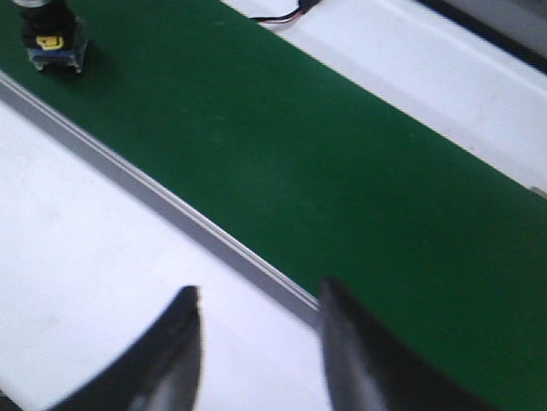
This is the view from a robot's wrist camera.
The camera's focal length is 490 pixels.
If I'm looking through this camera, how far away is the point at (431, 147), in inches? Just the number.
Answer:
13.3
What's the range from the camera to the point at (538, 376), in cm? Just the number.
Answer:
29.3
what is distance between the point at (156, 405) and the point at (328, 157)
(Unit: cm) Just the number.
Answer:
27.1
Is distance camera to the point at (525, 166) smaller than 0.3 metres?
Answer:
no
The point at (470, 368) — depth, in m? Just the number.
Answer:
0.291
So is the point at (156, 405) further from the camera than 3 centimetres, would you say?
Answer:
yes
